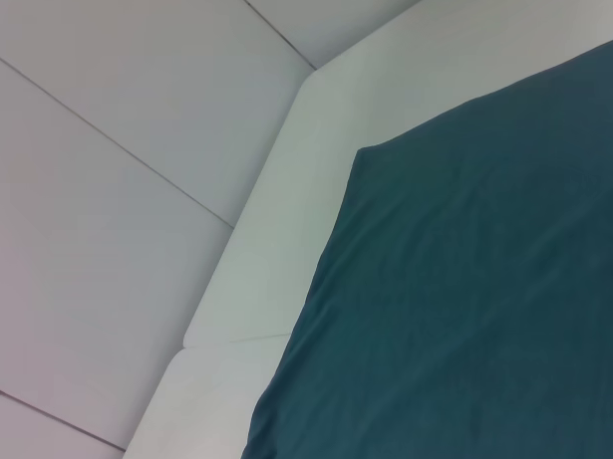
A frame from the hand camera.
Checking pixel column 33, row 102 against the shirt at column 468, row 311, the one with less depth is the shirt at column 468, row 311.
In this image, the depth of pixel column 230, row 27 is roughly 106.4 centimeters.
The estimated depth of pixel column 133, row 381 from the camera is 87.0 centimeters.
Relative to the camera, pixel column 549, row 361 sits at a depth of 40.8 centimeters.
